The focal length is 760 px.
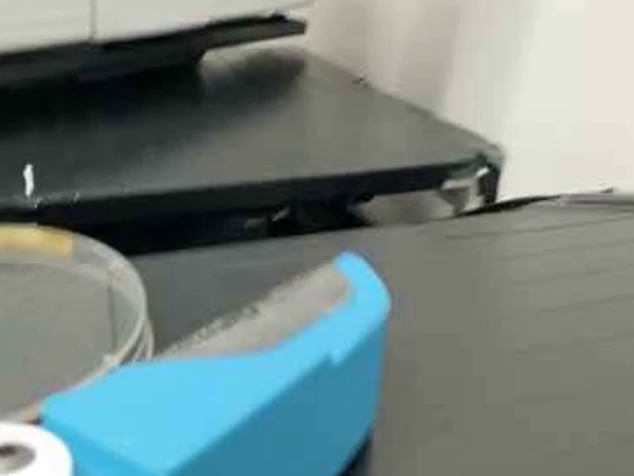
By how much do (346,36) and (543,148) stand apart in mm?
203

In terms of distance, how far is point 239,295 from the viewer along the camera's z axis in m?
0.21

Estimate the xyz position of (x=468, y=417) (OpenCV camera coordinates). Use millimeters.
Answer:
(32, 38, 173)

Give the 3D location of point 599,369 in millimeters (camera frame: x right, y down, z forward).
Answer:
(67, 31, 193)

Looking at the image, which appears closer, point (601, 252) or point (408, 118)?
point (601, 252)

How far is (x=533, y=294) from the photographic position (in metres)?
0.22

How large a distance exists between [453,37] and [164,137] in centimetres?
19.0

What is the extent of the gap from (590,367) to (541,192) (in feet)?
0.72

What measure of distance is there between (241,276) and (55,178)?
0.387 feet

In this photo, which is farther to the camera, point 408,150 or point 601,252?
point 408,150

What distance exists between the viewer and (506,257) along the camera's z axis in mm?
242

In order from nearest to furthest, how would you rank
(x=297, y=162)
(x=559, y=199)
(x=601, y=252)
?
(x=601, y=252), (x=559, y=199), (x=297, y=162)

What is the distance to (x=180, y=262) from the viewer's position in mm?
225

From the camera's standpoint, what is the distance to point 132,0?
376 mm

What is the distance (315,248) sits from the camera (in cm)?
23.9

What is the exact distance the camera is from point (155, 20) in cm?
39.2

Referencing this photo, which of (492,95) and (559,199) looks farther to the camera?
(492,95)

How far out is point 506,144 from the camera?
0.42 metres

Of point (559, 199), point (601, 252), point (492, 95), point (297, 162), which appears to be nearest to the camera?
point (601, 252)

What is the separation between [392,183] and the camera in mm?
327

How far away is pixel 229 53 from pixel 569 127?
0.23 meters

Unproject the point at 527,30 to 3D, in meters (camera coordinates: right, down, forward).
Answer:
(0.106, -0.105, 0.391)

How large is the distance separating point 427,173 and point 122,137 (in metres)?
0.14
